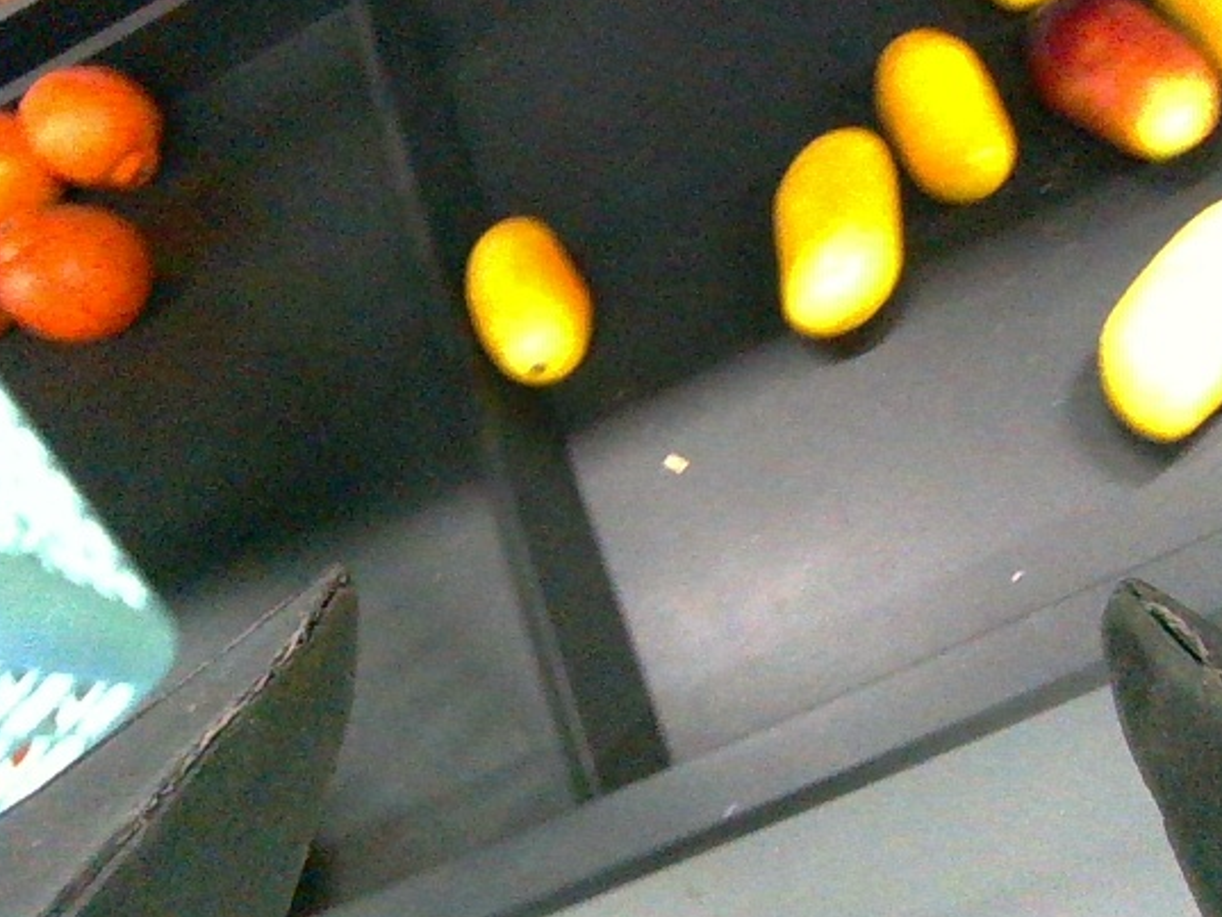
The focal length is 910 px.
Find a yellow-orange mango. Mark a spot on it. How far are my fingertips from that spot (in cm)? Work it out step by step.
Where the fingertips would meet: at (726, 606), depth: about 10.0 cm
Yellow-orange mango: at (529, 301), depth: about 51.3 cm
Ahead = object depth - fingertip depth = 51.3 - 10.0 = 41.3 cm
Right of the fingertips: about -7.9 cm
Down from the fingertips: about -8.0 cm
Straight-line distance = sqrt(ahead^2 + right^2 + down^2) = sqrt(41.3^2 + (-7.9)^2 + (-8.0)^2) = 42.8 cm
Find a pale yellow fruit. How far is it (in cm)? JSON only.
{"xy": [1211, 310], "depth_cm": 38.7}
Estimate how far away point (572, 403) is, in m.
0.525
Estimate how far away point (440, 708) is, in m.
0.466
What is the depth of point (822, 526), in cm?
45.0
